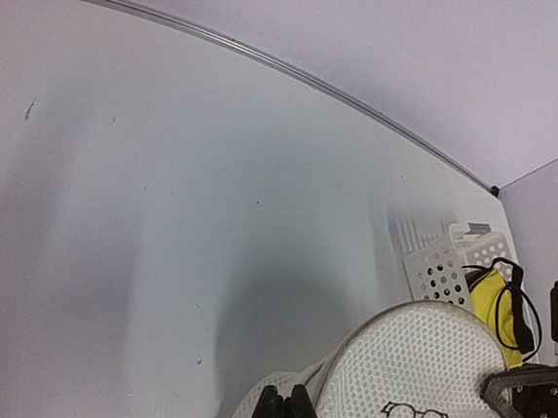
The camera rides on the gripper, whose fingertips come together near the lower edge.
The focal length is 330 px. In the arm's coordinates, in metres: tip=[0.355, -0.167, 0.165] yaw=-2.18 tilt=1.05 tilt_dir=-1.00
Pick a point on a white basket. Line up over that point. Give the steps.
White basket: pixel (435, 272)
Going straight down, the gripper lands at: (165, 388)
Gap right in the image ≈ 0.277 m
Gap up in the image ≈ 0.127 m
Image right, in the arm's axes = (cos(yaw), sin(yaw)) = (cos(-2.18), sin(-2.18)) = (-0.572, -0.820)
Image up, in the arm's axes = (-sin(yaw), cos(yaw)) = (0.820, -0.572)
Move = gap right * image right + gap up * image up = 0.277 * (-0.572, -0.820) + 0.127 * (0.820, -0.572) = (-0.054, -0.300) m
Goal = tip + move = (0.355, -0.167) + (-0.054, -0.300) = (0.301, -0.467) m
Length of the move = sqrt((-0.054)^2 + (-0.300)^2) = 0.305 m
Lined up before moving (within 0.02 m)? 0.305 >= 0.02, so no
